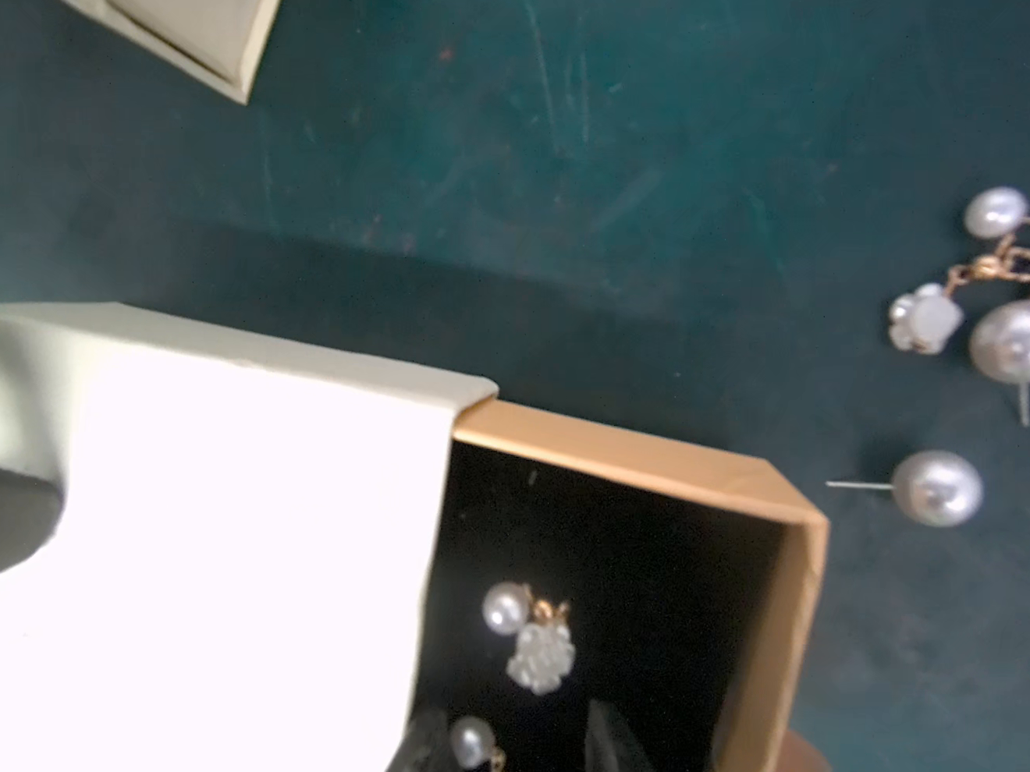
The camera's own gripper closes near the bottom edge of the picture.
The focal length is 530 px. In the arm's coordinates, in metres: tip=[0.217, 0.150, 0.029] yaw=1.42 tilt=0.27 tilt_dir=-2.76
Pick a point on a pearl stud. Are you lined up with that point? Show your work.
Pearl stud: at (935, 487)
Where the gripper would land: (520, 611)
Error right in the picture ≈ 0.088 m
Error up in the picture ≈ 0.038 m
Picture right, in the arm's axes = (cos(yaw), sin(yaw)) = (cos(1.42), sin(1.42)) = (0.150, 0.989)
Picture up, in the arm's axes = (-sin(yaw), cos(yaw)) = (-0.989, 0.150)
Move = error right × picture right + error up × picture up = 0.088 × (0.150, 0.989) + 0.038 × (-0.989, 0.150) = (-0.024, 0.093) m
New position = tip + move = (0.217, 0.150) + (-0.024, 0.093) = (0.193, 0.243) m
Length of the move = √((-0.024)² + 0.093²) = 0.096 m
Lined up (within 0.02 m)? 0.096 ≥ 0.02, so no
